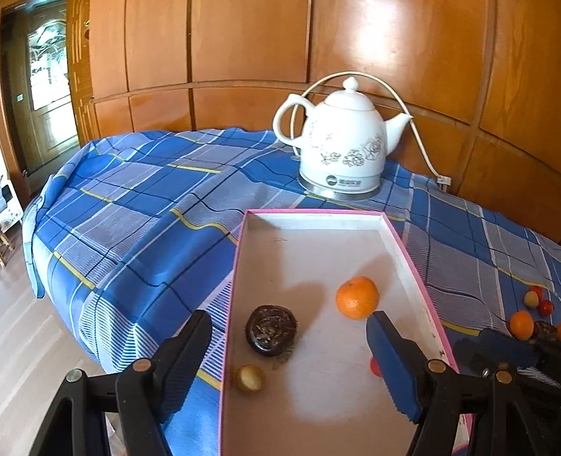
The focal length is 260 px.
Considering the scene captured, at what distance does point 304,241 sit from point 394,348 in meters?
0.239

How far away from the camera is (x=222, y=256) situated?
11.23 inches

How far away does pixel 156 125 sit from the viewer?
80.9cm

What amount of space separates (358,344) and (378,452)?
0.101 metres

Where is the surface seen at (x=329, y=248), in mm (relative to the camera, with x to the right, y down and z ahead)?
(60, 24, 308)

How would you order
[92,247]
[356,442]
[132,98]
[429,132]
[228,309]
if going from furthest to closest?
[132,98]
[429,132]
[92,247]
[228,309]
[356,442]

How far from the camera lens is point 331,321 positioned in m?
0.224

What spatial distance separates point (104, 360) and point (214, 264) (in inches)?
7.01

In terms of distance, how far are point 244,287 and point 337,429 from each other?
0.536 feet

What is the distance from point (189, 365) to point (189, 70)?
795 mm

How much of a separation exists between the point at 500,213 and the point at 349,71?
1.559 ft

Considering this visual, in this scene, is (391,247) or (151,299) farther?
(391,247)

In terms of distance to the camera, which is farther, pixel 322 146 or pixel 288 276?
pixel 322 146

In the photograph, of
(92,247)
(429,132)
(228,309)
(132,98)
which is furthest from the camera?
(132,98)

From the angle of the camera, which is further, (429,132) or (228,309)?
(429,132)

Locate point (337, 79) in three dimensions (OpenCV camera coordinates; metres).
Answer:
(0.124, -0.332, 0.487)

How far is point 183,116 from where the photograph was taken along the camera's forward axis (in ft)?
2.403

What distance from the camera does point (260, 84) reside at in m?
0.575

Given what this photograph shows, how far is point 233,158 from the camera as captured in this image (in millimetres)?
537

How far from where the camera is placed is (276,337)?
19.0 cm

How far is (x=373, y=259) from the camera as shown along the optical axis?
0.959ft

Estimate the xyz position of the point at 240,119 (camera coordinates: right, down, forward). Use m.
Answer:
(-0.111, -0.303, 0.659)

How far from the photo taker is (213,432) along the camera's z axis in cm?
14.4
